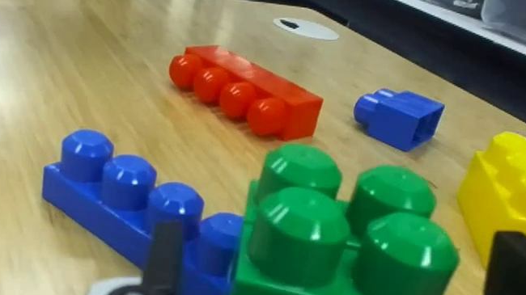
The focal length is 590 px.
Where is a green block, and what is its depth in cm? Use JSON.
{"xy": [347, 263], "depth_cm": 18.0}
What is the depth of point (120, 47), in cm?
56.9
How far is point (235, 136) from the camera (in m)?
0.436
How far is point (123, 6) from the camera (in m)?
0.711
